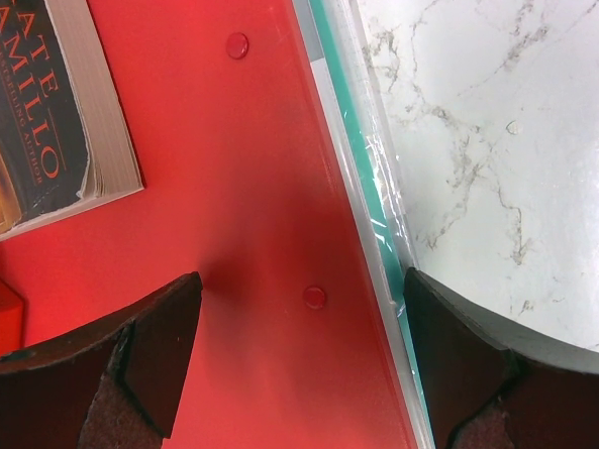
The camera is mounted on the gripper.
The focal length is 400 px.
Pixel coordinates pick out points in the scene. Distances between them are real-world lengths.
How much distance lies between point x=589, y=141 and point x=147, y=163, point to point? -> Approximately 165mm
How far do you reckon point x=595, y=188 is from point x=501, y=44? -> Approximately 59mm
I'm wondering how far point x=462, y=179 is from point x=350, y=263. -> Approximately 53mm
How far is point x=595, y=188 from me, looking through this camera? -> Approximately 134mm
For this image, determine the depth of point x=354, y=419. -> Approximately 154mm
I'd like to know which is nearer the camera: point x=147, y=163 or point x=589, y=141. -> Point x=589, y=141
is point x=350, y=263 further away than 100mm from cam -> Yes
